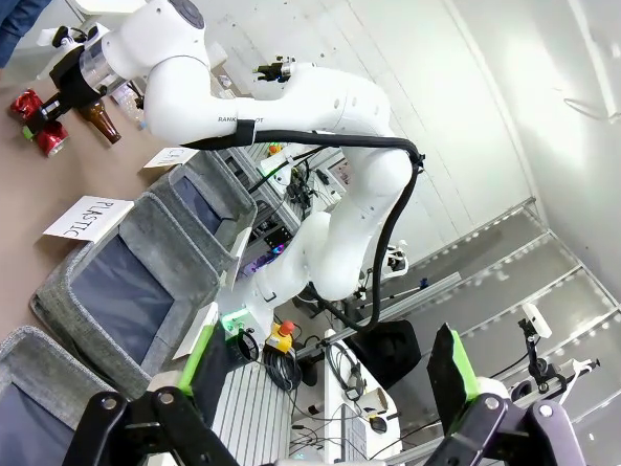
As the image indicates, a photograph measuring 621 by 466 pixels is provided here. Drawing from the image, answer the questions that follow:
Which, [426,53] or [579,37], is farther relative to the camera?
[426,53]

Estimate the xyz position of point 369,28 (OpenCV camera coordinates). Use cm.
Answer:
(50.8, -174.8, 291.0)

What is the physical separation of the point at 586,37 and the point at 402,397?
298.0cm

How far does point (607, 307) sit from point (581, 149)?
1.251 meters

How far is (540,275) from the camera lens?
9.607 feet

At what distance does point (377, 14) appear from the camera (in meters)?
2.848

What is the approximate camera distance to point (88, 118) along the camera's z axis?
672 mm

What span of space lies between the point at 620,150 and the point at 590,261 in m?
1.279

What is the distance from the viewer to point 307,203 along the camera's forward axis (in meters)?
2.324

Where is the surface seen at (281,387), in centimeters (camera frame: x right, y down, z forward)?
(-8.8, 47.4, 109.4)

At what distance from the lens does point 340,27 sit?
114.50 inches

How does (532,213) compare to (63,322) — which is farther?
(532,213)

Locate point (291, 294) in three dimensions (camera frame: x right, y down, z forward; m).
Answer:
(-0.049, 0.161, 0.984)

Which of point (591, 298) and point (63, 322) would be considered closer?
point (63, 322)

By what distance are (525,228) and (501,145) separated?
879 millimetres

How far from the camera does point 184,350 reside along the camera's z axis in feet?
1.748

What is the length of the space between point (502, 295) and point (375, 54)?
236.8 centimetres

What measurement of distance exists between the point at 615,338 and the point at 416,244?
219.8 centimetres

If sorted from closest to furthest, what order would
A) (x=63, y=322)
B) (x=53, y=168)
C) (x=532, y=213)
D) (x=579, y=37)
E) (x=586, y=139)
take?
(x=63, y=322) → (x=53, y=168) → (x=579, y=37) → (x=586, y=139) → (x=532, y=213)

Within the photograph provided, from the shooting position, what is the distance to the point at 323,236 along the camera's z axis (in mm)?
919

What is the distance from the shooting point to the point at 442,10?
9.189ft

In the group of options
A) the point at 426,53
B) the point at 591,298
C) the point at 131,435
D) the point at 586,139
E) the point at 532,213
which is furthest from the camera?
the point at 532,213

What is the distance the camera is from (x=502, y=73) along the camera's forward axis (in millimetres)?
2815
